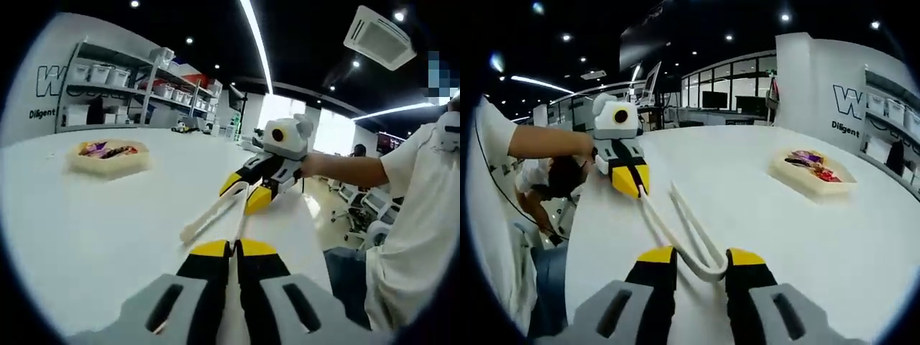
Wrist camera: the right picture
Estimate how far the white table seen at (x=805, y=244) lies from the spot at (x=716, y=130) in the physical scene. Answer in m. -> ~0.620 m
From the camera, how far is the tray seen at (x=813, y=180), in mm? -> ~185 mm
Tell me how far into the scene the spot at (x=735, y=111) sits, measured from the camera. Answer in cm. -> ~247.7 cm
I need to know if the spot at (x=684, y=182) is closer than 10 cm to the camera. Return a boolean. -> false
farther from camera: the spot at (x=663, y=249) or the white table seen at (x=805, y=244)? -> the white table seen at (x=805, y=244)
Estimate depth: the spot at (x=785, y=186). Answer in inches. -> ~8.9 in
